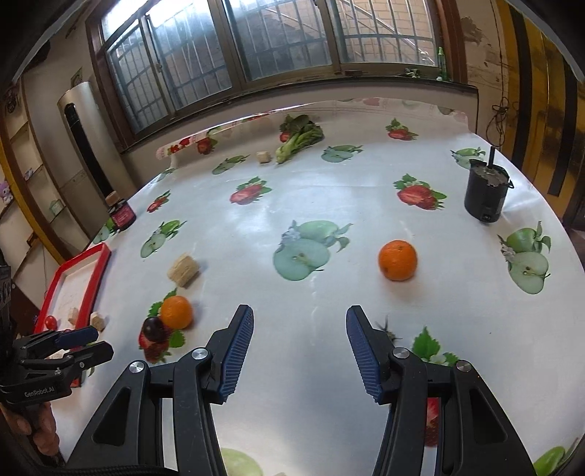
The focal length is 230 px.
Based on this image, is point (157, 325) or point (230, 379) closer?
point (230, 379)

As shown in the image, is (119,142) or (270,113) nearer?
(270,113)

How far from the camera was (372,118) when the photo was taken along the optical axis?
0.457 meters

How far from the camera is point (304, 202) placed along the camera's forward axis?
1.016ft

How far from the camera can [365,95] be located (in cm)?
95.5

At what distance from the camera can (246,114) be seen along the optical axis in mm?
1193

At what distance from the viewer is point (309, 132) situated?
0.461 metres

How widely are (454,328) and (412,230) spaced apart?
124mm

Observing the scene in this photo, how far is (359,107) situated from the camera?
0.446 metres

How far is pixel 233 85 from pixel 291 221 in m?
1.430

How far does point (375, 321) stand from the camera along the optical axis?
0.565 ft

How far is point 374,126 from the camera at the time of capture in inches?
18.19

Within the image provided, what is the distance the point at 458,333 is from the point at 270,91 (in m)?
1.387

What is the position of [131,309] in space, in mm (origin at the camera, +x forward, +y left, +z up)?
(236, 227, -78)

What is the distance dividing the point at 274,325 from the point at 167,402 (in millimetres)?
131

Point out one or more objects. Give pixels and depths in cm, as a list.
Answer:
- black cup (486,197): 19.2 cm
- plum (153,327): 18.8 cm

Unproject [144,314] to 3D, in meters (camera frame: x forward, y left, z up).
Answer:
(0.225, 0.192, -0.078)

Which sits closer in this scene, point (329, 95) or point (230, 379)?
point (230, 379)
